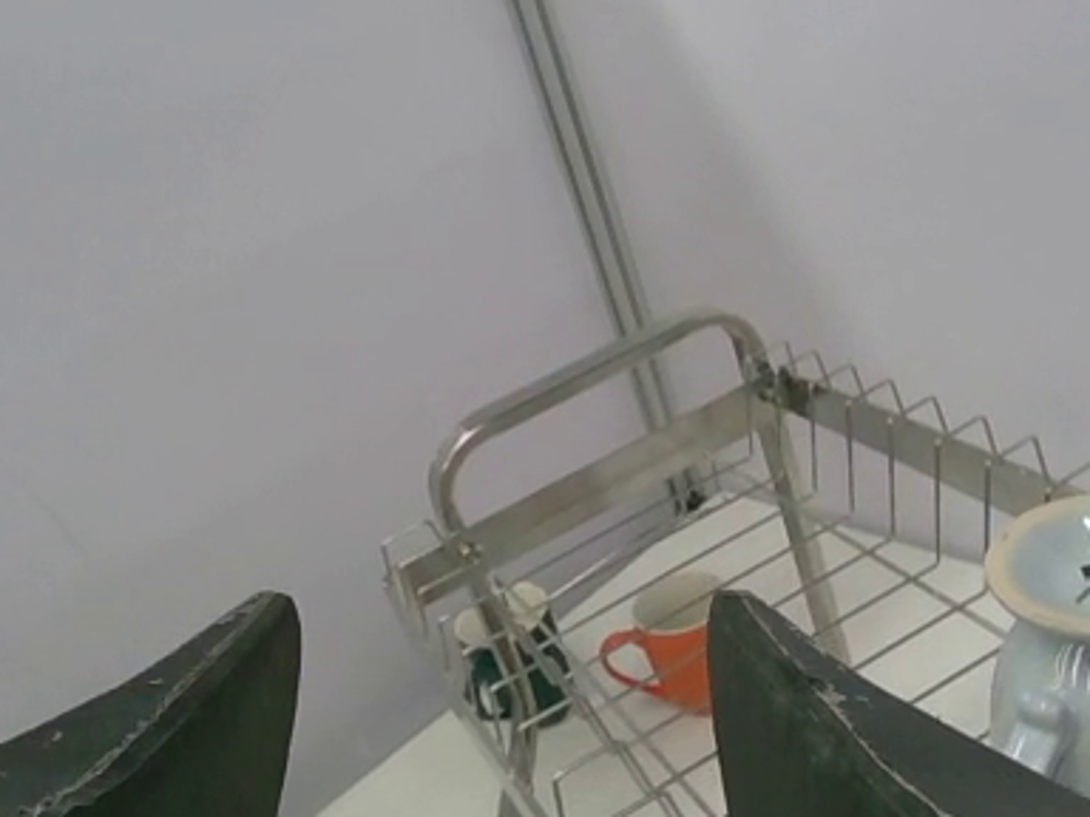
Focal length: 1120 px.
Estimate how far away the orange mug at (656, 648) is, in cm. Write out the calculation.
Real size ≈ 9.7 cm
Opposite edges: (652, 694), (663, 579)
Size in the image = √((663 − 652)² + (694 − 579)²) = 116 px
Depth = focal length × real size / size in the image = 1120 × 9.7 / 116 = 93.7 cm
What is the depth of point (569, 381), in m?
0.566
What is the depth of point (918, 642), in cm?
92.0
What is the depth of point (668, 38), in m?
0.923
